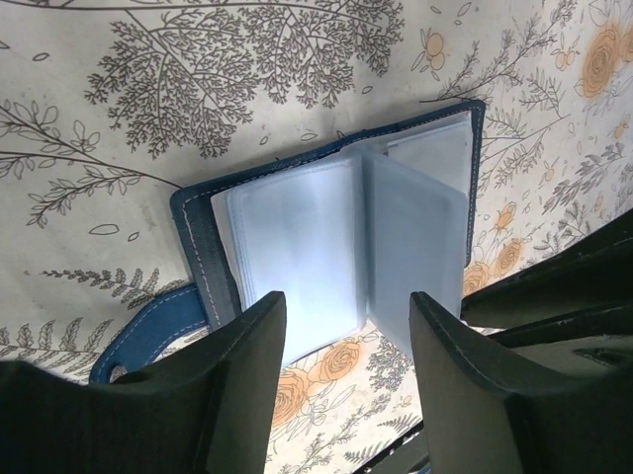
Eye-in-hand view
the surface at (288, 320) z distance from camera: 19.4 cm
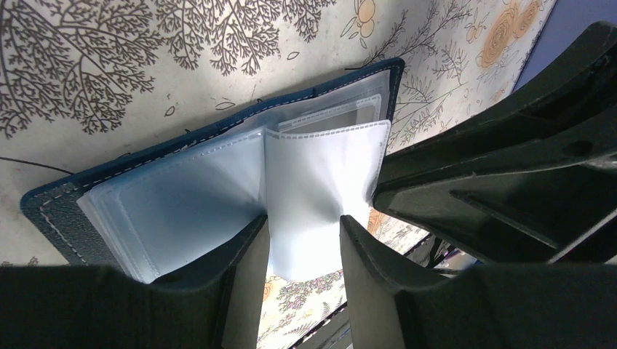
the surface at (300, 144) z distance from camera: 12.8 cm
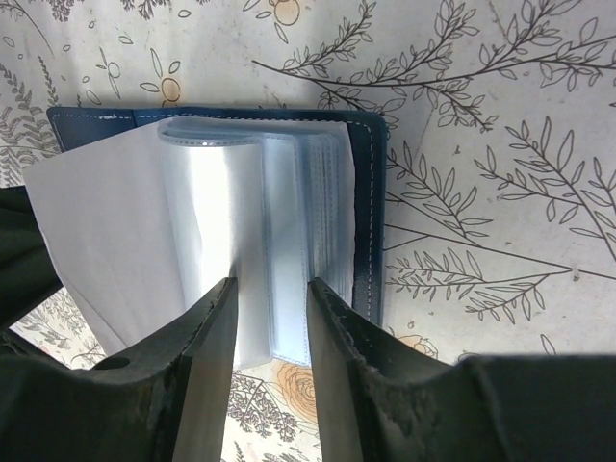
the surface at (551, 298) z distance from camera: 12.9 cm
